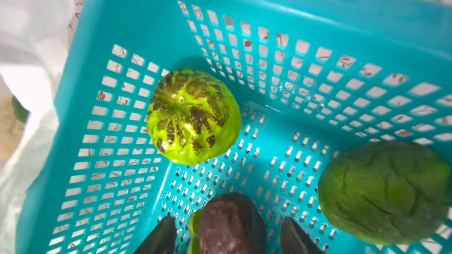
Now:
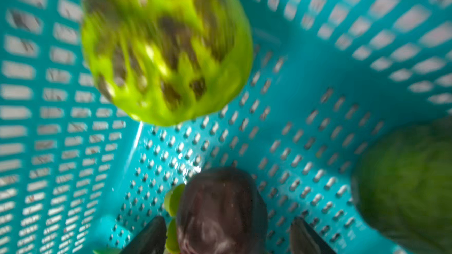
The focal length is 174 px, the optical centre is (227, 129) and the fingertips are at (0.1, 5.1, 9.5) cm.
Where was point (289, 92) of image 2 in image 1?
[274, 138]
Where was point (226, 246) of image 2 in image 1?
[233, 246]
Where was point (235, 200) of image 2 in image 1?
[238, 212]
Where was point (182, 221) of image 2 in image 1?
[202, 234]
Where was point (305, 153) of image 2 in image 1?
[289, 179]
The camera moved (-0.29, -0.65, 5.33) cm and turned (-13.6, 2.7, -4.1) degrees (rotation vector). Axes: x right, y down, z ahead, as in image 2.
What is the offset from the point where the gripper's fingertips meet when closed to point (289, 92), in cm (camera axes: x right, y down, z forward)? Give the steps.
Match in image 1: (274, 138)
Lens distortion: small
Corrected for the turn = (274, 138) rotated by (13.6, -2.7, 4.1) degrees = (267, 100)
Parallax in x = 267 − 289 = -22 px
Pixels from centre = 267 − 227 = 40 px
Depth = (focal length × move right − pixels from centre × move ahead) / parallax = (174 × (-0.29) − 40 × 5.33) / (-22) = (-50.46 − 213.2) / (-22) = -263.66 / (-22) = 12.0 cm
Right of the camera ≈ 4.3 cm
Down from the camera ≈ -2.4 cm
Offset = (right, down, depth) − fingertips = (4.3, -2.4, 12.0) − (0.1, 5.1, 9.5) = (4.2, -7.5, 2.5) cm
Is that point where the fingertips would close? no
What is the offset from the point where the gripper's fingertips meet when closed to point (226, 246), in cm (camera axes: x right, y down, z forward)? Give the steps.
Match in image 1: (233, 246)
Lens distortion: small
Corrected for the turn = (233, 246) rotated by (13.6, -2.7, 4.1) degrees = (219, 193)
Parallax in y = 193 − 246 = -53 px
Pixels from centre = 193 − 129 = 64 px
Depth = (focal length × move down − pixels from centre × move ahead) / parallax = (174 × (-0.65) − 64 × 5.33) / (-53) = (-113.1 − 341.12) / (-53) = -454.22 / (-53) = 8.6 cm
Right of the camera ≈ -0.1 cm
Down from the camera ≈ 5.4 cm
Offset = (right, down, depth) − fingertips = (-0.1, 5.4, 8.6) − (0.1, 5.1, 9.5) = (-0.2, 0.3, -0.9) cm
Is that point where the fingertips would close? yes
